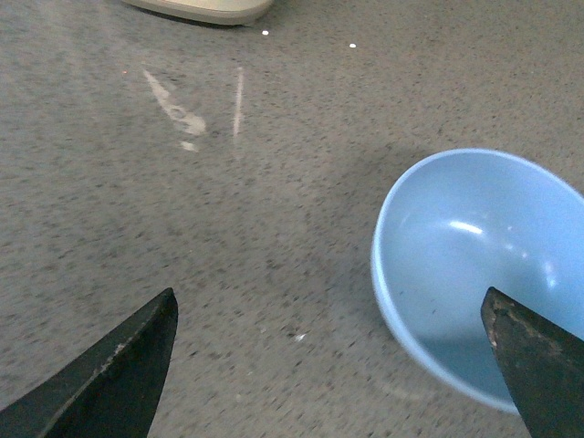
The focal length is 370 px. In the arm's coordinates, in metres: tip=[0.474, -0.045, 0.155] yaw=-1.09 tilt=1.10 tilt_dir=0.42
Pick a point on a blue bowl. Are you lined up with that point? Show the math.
Blue bowl: at (475, 219)
Where the gripper would land, going straight down: (280, 375)
Error right in the picture ~ 0.120 m
Error up in the picture ~ 0.091 m
Picture right, in the arm's axes = (cos(yaw), sin(yaw)) = (cos(-1.09), sin(-1.09)) = (0.462, -0.887)
Picture up, in the arm's axes = (-sin(yaw), cos(yaw)) = (0.887, 0.462)
Move = error right * picture right + error up * picture up = 0.120 * (0.462, -0.887) + 0.091 * (0.887, 0.462) = (0.136, -0.064) m
New position = tip + move = (0.474, -0.045) + (0.136, -0.064) = (0.610, -0.109) m
Distance to move = sqrt(0.136**2 + (-0.064)**2) = 0.150 m
Lined up (within 0.02 m)? 0.150 >= 0.02, so no
